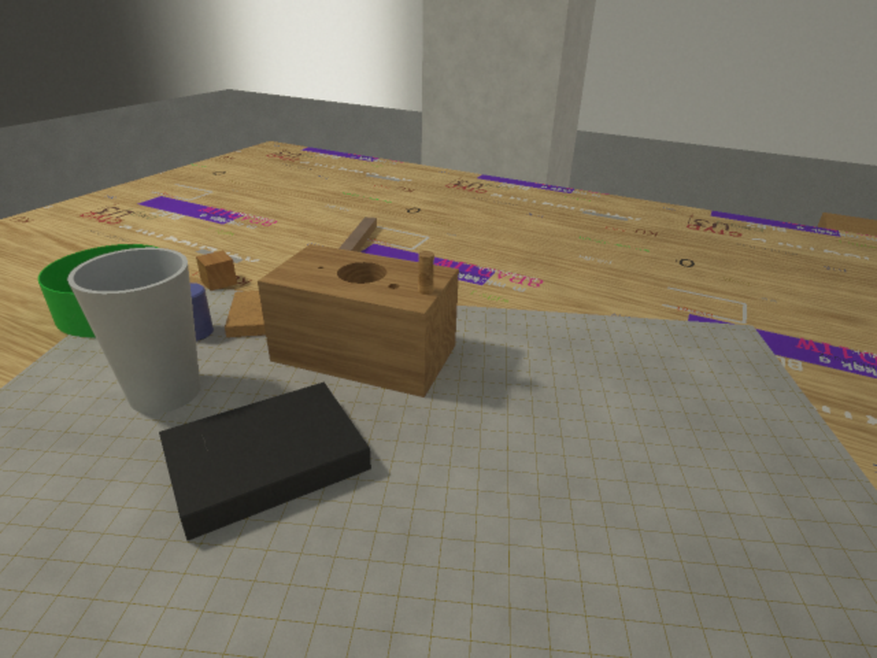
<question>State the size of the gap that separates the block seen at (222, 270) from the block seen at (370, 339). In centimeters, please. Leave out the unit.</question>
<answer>11.4</answer>
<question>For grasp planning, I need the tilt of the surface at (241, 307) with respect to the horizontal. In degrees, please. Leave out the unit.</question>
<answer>0</answer>
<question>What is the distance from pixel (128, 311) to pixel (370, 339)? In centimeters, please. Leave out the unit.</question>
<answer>15.8</answer>
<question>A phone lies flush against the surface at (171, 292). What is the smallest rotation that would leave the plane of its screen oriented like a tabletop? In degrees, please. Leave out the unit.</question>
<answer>84</answer>
